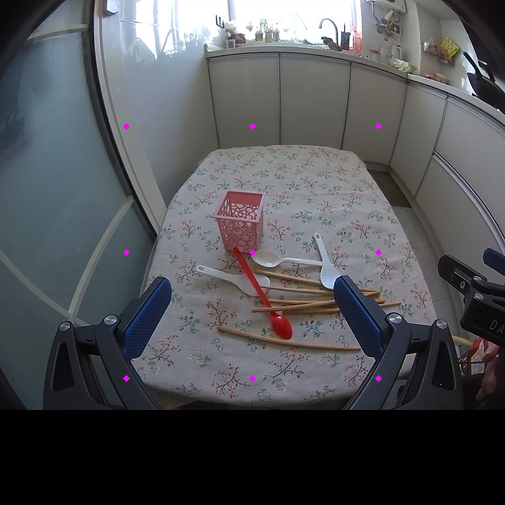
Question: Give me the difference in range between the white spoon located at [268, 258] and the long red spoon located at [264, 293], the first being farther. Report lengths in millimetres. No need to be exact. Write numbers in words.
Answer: fifty-five millimetres

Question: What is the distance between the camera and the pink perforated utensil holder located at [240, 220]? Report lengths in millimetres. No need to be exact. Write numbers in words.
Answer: three hundred thirteen millimetres

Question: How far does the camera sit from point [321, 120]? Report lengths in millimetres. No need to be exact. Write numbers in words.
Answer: nine hundred ninety-nine millimetres

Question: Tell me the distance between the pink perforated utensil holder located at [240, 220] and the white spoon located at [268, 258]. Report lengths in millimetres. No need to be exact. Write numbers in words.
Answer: one hundred three millimetres

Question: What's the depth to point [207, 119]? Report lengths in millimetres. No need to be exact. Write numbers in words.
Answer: nine hundred sixty-nine millimetres

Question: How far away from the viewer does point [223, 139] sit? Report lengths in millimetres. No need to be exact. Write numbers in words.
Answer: one thousand one hundred seventy-nine millimetres

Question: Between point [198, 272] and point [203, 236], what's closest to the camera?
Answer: point [198, 272]

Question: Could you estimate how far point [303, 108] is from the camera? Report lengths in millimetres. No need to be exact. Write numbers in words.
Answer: nine hundred sixty-seven millimetres

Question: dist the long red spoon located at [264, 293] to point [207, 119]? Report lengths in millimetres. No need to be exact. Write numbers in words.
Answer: nine hundred ninety-nine millimetres

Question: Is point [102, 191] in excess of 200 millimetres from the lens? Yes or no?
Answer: yes

